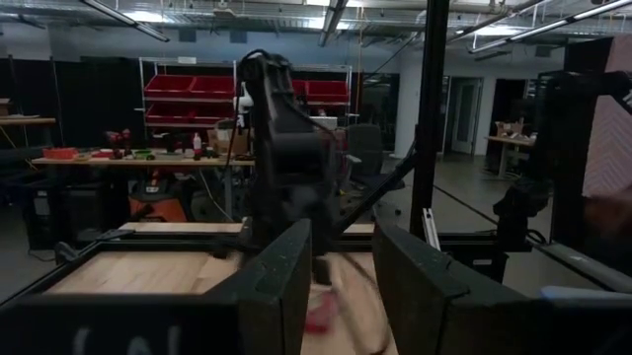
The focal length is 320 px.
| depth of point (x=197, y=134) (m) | 3.06 |
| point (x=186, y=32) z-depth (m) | 4.59 |
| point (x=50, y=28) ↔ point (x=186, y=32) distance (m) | 1.80 |
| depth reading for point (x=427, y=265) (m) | 0.07 |
